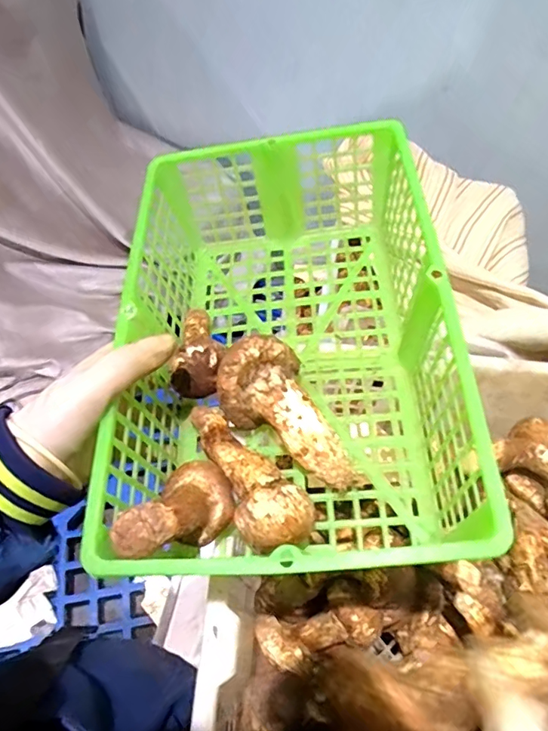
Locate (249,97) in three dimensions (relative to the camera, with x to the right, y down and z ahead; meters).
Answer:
(-0.067, -0.732, 1.364)

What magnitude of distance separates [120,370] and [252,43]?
1.294 m

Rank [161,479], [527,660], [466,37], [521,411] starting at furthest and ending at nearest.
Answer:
[466,37], [521,411], [161,479], [527,660]

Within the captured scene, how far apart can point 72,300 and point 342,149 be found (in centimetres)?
111.1

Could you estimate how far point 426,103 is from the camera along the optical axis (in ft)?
3.717

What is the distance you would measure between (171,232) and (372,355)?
208 mm

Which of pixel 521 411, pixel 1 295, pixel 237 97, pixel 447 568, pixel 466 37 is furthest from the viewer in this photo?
pixel 237 97

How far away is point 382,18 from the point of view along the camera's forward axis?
1.328m

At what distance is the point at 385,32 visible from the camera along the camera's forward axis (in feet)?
4.436

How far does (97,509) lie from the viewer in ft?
0.867

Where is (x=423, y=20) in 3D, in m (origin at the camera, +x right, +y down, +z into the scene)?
(0.404, -0.929, 1.343)

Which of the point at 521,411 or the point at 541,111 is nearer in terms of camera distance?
the point at 521,411

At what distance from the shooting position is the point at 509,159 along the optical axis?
1.090 metres

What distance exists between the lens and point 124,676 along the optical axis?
39.9 centimetres

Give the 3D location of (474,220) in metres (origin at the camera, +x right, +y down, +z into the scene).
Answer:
(0.389, -0.280, 0.967)

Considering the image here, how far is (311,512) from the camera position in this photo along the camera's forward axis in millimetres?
310

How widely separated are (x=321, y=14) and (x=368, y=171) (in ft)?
3.780

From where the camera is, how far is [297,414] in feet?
1.127

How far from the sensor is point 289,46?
4.353 ft

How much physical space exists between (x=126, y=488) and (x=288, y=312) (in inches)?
8.35

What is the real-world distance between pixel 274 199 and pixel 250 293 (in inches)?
3.46

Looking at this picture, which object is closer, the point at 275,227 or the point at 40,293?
the point at 275,227
